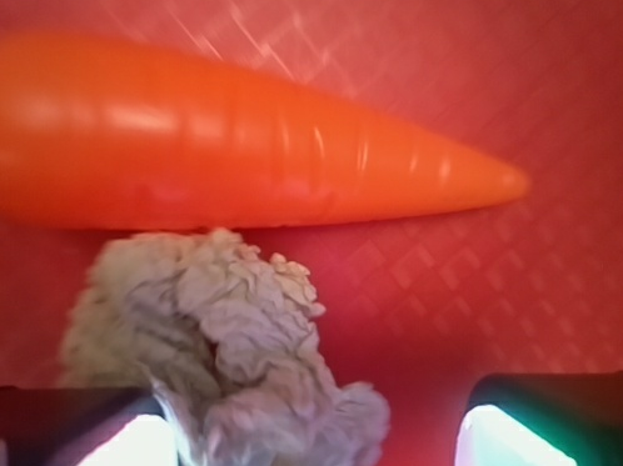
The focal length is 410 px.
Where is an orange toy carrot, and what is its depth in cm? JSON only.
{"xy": [70, 130], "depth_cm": 5.3}
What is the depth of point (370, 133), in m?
0.068
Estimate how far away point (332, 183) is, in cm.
6.7
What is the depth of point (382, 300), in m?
0.092
